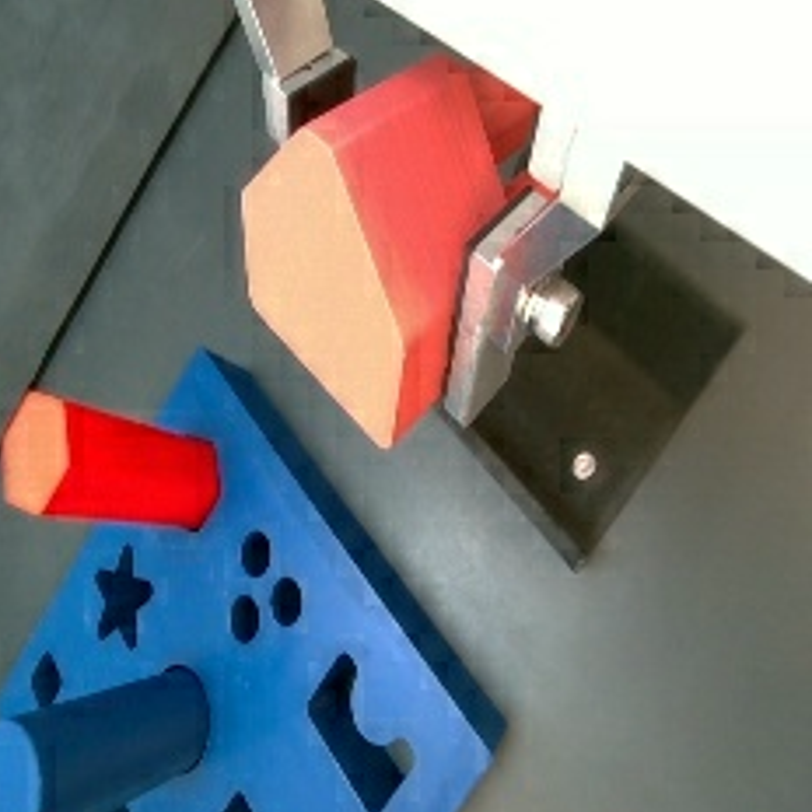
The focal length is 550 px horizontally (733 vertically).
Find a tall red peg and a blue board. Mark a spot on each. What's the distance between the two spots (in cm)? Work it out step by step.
Tall red peg: at (61, 456), depth ~ 22.1 cm
Blue board: at (344, 722), depth ~ 29.0 cm
Offset across the image ~ 15.8 cm
Depth offset = 29.0 - 22.1 = 6.9 cm
Total distance = sqrt(offset across the image**2 + depth offset**2) = sqrt(15.8**2 + 6.9**2) = 17.2 cm
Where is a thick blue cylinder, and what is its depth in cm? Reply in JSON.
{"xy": [40, 778], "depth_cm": 20.5}
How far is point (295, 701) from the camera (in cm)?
27.5
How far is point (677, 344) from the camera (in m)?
0.254
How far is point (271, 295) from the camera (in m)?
0.147
